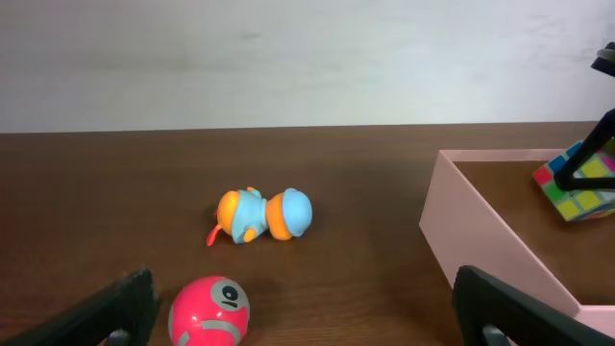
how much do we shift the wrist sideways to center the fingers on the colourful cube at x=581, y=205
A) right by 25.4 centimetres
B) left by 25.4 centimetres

A

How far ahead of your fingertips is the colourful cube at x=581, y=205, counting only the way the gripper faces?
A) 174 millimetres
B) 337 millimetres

A

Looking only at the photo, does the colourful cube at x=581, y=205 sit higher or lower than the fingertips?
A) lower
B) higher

B

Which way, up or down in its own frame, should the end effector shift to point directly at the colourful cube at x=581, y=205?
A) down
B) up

A

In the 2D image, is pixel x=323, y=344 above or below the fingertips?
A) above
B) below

B

